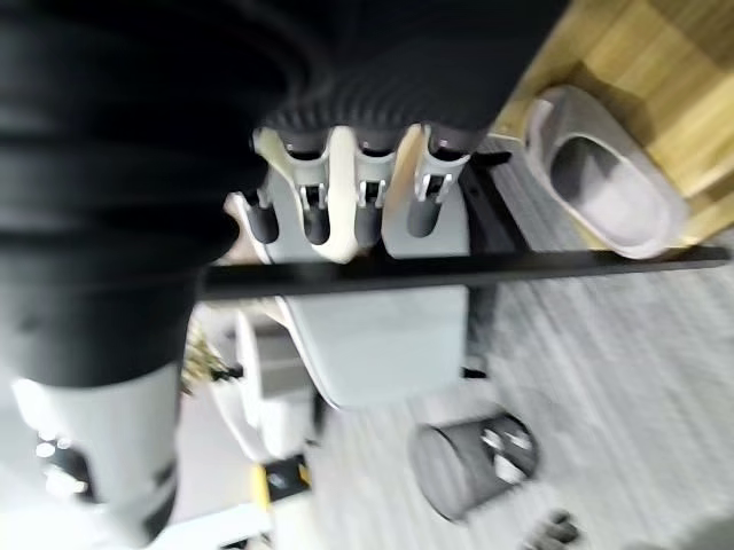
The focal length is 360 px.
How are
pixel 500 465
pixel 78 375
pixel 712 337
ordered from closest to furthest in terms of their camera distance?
pixel 78 375 < pixel 712 337 < pixel 500 465

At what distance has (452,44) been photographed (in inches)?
2.72

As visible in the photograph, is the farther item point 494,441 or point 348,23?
point 494,441

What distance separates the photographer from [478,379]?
1083 mm

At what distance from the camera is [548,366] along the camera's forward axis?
0.887m

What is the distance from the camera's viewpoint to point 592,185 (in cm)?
44.2

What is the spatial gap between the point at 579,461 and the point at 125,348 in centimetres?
103.1

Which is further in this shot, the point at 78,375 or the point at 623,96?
the point at 623,96

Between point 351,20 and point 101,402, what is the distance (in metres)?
0.077

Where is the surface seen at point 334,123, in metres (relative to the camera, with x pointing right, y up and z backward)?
(-0.003, 0.034, -0.073)

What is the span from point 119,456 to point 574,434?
1002 mm

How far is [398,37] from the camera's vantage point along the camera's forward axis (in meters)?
0.065

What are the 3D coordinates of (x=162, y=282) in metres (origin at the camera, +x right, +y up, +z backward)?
(-0.031, 0.002, -0.061)

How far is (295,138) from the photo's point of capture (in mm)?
117

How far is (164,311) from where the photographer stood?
63 mm

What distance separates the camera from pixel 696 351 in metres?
0.621

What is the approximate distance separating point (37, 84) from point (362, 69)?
1.95 inches
